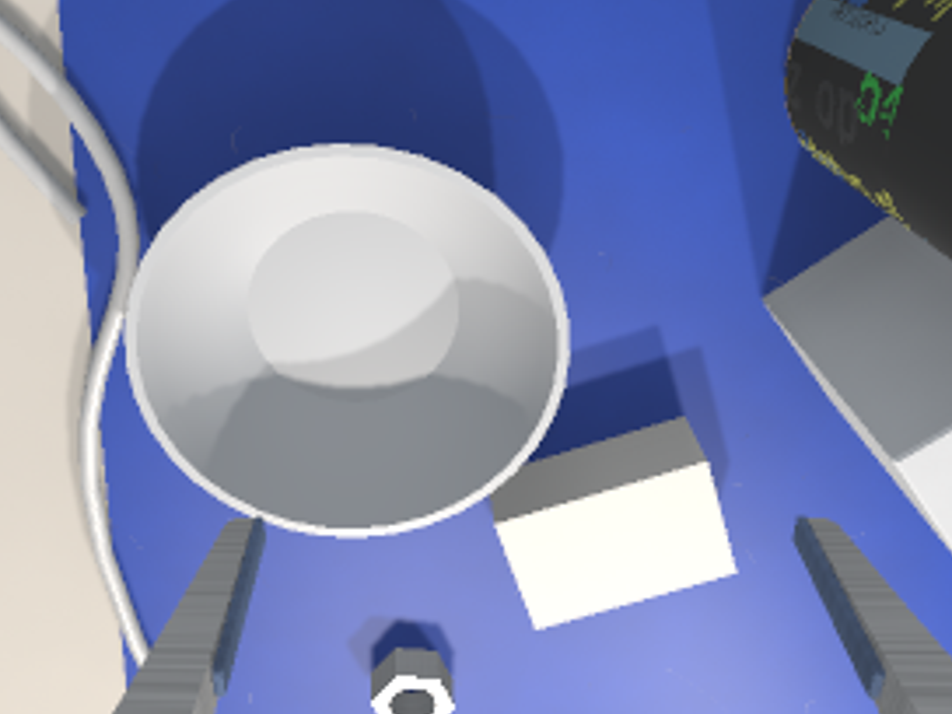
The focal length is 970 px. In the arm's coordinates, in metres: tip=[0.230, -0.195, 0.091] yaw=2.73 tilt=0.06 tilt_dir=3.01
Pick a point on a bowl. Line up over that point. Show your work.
Bowl: at (348, 341)
Spot straight below the gripper: (463, 203)
Offset right in the image ≈ -0.033 m
Offset up in the image ≈ -0.048 m
Image right, in the arm's axes = (cos(yaw), sin(yaw)) = (cos(2.73), sin(2.73)) = (-0.916, 0.400)
Image up, in the arm's axes = (-sin(yaw), cos(yaw)) = (-0.400, -0.916)
Move = offset right · image right + offset up · image up = -0.033 · (-0.916, 0.400) + (-0.048) · (-0.400, -0.916) = (0.049, 0.031) m
Target = tip + move = (0.230, -0.195) + (0.049, 0.031) = (0.279, -0.164) m
Distance to move = √(0.049² + 0.031²) = 0.058 m
Lined up to begin with (within 0.02 m)? 0.058 ≥ 0.02, so no
